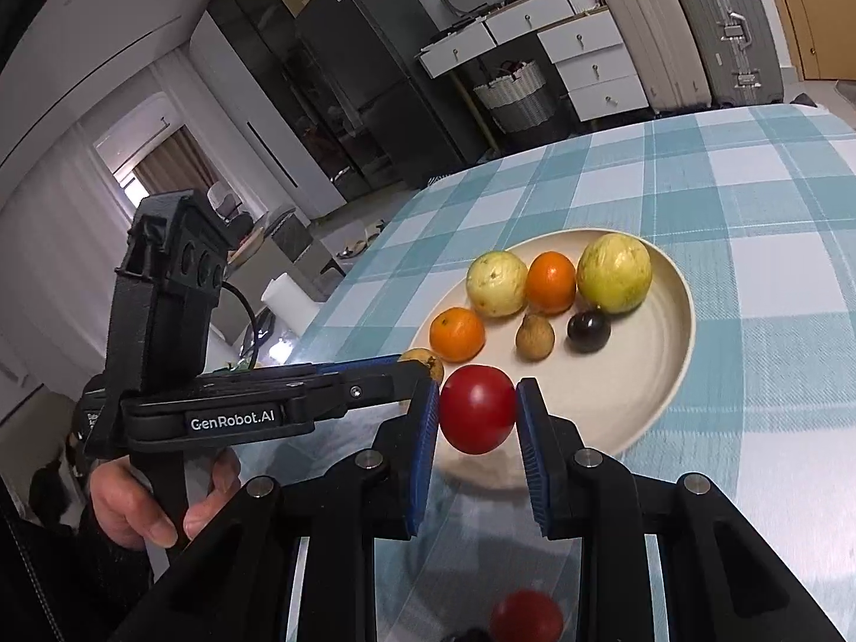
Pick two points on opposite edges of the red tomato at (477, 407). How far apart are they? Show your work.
Real span ≈ 3.1 cm
Endpoints: (475, 455), (480, 364)
Span in the image = sqrt((480 - 475)^2 + (455 - 364)^2) = 91 px
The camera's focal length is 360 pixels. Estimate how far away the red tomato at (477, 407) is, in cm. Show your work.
Depth = focal length * real span / span in the image = 360 * 3.1 / 91 = 12.3 cm
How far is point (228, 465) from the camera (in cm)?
13.1
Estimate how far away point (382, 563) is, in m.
0.174
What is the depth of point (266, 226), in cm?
149.2
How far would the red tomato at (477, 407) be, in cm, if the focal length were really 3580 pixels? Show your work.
Depth = focal length * real span / span in the image = 3580 * 3.1 / 91 = 122.0 cm
